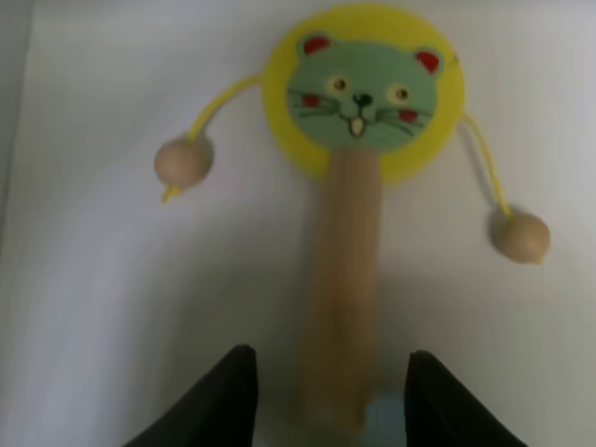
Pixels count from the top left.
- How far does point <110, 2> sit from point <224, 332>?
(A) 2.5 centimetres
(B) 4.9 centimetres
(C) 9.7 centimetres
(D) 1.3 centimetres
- (C)
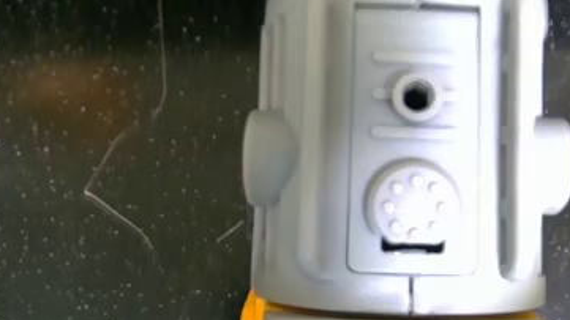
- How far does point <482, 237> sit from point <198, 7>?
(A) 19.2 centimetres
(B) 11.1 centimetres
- (B)
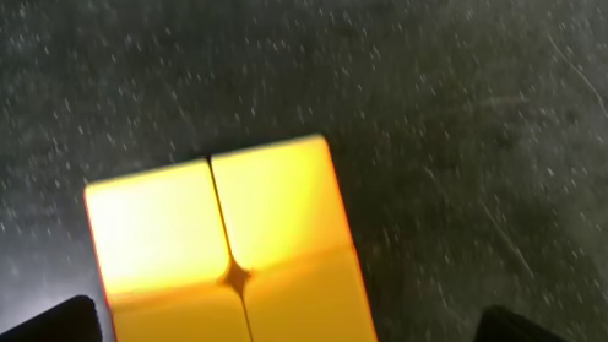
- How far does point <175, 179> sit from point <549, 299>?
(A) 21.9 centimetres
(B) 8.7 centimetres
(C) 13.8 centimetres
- (C)
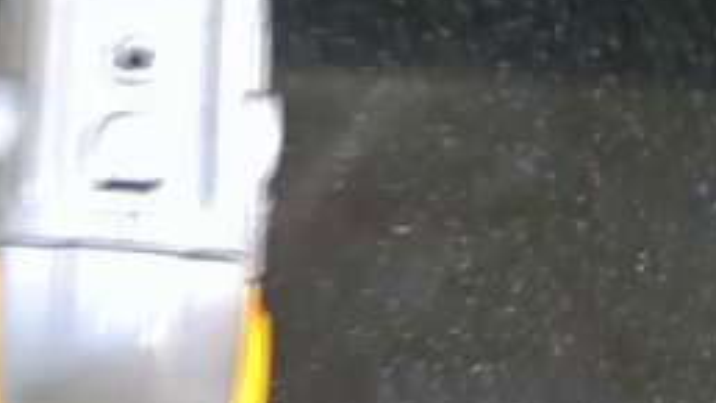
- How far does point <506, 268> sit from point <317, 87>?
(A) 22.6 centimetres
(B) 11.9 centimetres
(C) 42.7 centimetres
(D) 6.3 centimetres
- (D)
